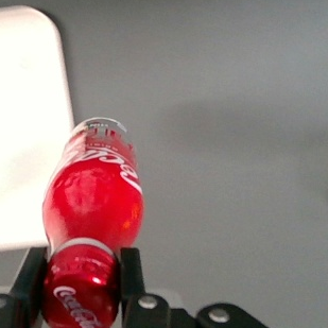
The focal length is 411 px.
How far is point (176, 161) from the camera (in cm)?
46.7
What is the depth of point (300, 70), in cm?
44.4
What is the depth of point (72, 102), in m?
0.452
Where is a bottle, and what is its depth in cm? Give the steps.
Location: (90, 206)
Edge pixels: (44, 228), (139, 229)
Span in pixels = √((139 - 44)² + (229 - 228)²) = 95 px
Real span ≈ 4.2 cm
Depth = focal length · real span / span in pixels = 411 · 4.2 / 95 = 18.2 cm
